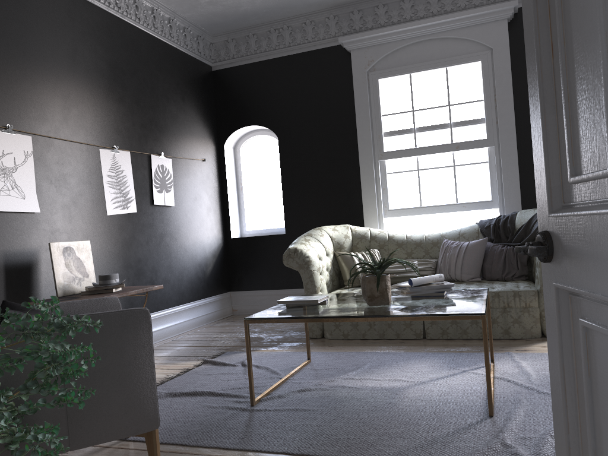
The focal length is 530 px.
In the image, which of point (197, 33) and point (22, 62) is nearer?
point (22, 62)

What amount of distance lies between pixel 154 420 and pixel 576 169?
1950 millimetres

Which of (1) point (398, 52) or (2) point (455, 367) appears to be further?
(1) point (398, 52)

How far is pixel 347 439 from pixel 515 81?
196 inches

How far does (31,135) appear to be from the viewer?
14.6ft

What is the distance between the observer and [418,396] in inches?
128

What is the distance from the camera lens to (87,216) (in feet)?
16.3

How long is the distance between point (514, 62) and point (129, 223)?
15.4 feet

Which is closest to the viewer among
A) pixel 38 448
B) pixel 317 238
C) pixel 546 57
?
pixel 546 57

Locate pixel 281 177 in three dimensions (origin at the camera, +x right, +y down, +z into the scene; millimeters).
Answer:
(-302, -832, 7144)

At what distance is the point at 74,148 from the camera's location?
4.89 meters

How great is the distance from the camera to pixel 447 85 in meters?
6.27

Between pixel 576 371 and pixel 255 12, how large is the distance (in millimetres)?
6423

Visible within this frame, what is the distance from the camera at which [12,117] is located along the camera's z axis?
428 cm

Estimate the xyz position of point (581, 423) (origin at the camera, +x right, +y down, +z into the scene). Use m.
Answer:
(0.64, 0.42, 1.21)

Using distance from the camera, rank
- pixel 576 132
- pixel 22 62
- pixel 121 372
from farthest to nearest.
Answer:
1. pixel 22 62
2. pixel 121 372
3. pixel 576 132

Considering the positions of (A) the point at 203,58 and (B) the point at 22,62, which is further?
(A) the point at 203,58

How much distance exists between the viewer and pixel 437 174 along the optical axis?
21.0 ft

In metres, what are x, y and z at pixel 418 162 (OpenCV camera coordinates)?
(1.41, -0.93, 6.48)

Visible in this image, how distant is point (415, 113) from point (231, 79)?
8.64ft

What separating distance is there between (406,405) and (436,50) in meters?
4.65

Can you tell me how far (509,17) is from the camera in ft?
19.5

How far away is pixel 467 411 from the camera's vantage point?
2941 millimetres
